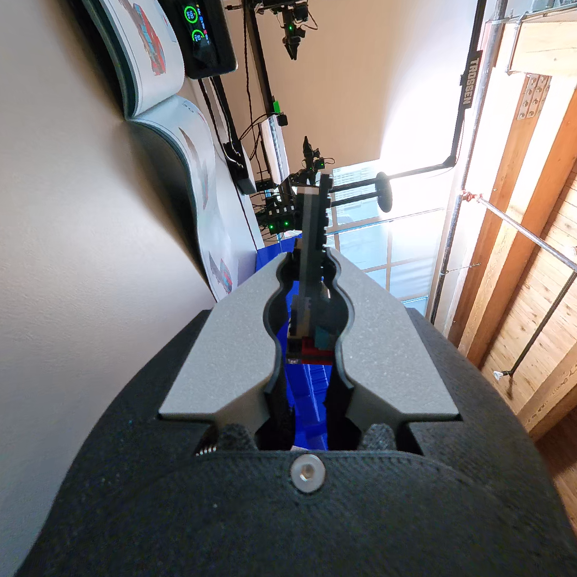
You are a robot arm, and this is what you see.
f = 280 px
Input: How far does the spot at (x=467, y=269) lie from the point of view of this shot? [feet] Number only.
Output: 12
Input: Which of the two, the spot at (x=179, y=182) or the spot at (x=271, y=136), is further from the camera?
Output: spot at (x=271, y=136)
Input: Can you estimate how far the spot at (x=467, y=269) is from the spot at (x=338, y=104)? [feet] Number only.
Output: 9
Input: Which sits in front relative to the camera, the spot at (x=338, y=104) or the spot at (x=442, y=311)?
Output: spot at (x=338, y=104)
